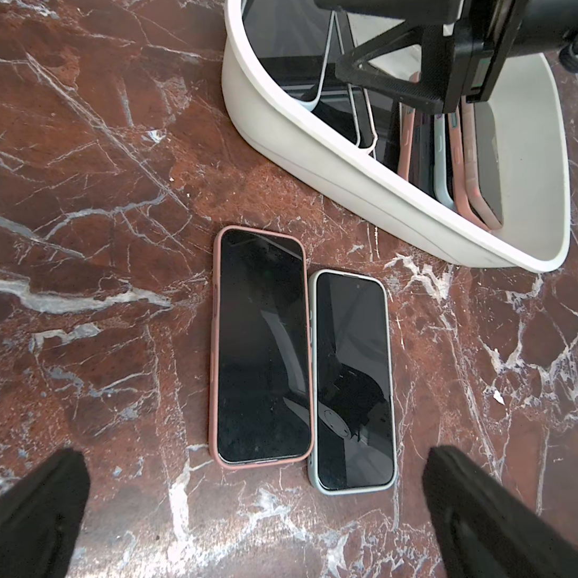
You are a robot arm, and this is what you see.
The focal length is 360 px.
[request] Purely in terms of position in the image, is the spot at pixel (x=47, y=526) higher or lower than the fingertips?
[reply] Lower.
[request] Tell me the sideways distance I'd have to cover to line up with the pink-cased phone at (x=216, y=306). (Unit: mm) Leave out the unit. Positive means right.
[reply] -26
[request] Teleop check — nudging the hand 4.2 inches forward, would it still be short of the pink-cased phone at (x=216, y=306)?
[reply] Yes.
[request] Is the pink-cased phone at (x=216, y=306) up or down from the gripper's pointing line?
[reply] down
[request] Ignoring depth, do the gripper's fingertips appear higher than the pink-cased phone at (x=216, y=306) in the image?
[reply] No.
